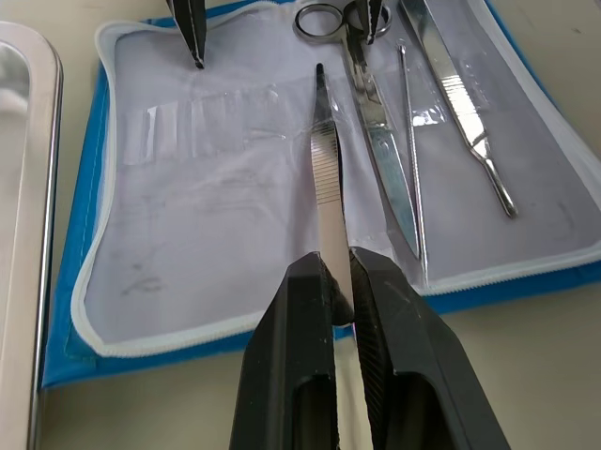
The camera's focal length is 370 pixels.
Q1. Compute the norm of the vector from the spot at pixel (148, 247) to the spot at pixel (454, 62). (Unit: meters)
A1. Approx. 0.143 m

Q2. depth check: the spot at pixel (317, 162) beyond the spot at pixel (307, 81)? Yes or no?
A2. No

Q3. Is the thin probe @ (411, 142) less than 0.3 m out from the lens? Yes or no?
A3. Yes

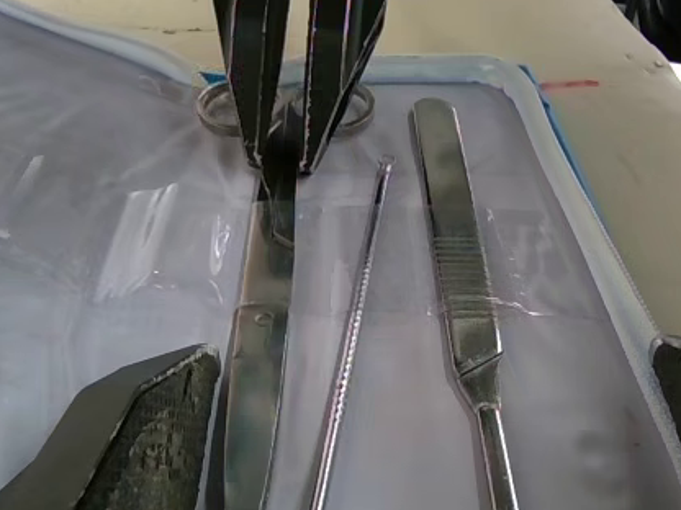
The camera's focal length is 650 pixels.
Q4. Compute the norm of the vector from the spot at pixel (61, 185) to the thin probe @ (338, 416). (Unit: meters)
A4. Approx. 0.078 m

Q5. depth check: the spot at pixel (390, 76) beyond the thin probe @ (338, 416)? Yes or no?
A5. Yes

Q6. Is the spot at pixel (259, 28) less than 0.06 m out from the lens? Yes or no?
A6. No

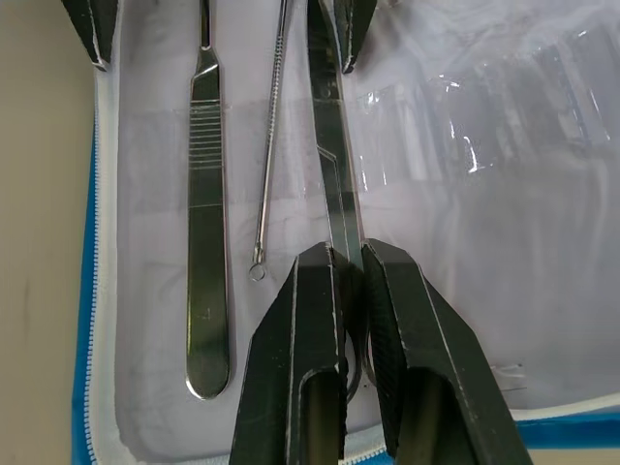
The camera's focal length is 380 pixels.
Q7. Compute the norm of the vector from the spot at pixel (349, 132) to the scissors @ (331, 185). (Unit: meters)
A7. Approx. 0.019 m

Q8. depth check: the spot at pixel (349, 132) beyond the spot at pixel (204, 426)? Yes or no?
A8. Yes

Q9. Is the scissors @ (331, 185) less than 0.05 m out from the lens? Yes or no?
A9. No

